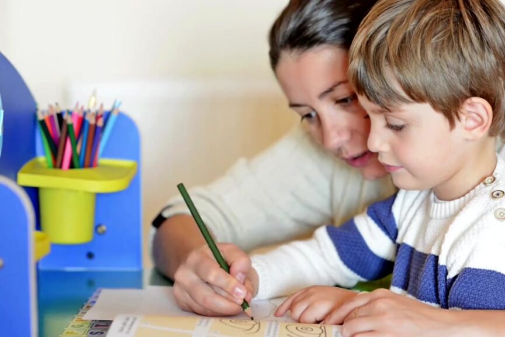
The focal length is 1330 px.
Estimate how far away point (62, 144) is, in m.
1.674
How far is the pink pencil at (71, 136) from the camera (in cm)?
167.5
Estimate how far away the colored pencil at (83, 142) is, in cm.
169.3
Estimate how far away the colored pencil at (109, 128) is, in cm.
171.5
